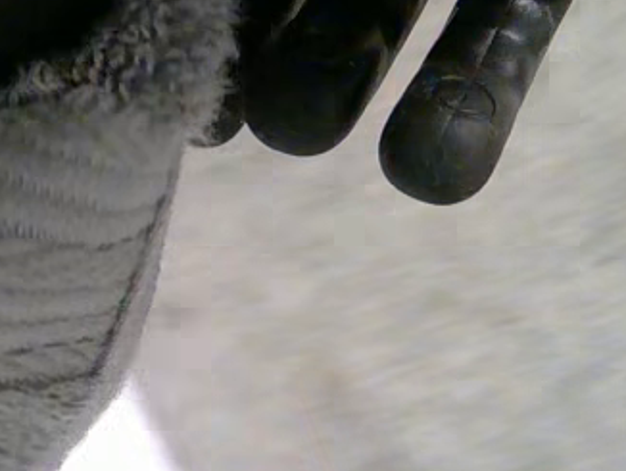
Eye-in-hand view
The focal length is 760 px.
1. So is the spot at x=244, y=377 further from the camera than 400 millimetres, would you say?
Yes
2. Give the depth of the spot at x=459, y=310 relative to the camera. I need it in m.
Looks like 0.570 metres.
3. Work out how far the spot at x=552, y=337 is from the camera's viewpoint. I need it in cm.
Its depth is about 55.6 centimetres.
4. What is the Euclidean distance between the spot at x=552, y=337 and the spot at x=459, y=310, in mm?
Somewhere around 63 millimetres.
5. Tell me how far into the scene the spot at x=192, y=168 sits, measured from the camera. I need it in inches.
Roughly 24.4 inches.
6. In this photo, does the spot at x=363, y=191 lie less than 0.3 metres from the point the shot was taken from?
No
